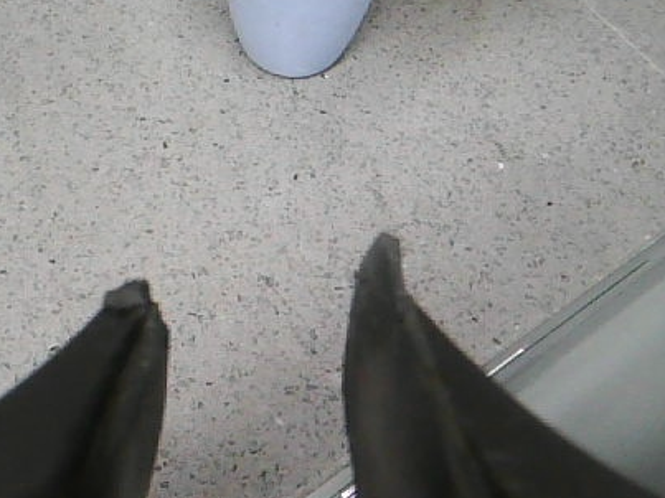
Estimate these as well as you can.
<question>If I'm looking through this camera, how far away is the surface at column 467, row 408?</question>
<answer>Looks like 8.7 cm.</answer>
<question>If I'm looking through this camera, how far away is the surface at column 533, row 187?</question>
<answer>Looks like 37.8 cm.</answer>
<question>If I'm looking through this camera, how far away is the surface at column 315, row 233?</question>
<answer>Looks like 35.4 cm.</answer>
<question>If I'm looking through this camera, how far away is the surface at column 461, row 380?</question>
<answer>Looks like 9.3 cm.</answer>
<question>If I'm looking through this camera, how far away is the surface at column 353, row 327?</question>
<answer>Looks like 12.7 cm.</answer>
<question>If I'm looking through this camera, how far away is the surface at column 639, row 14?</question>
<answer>Looks like 43.3 cm.</answer>
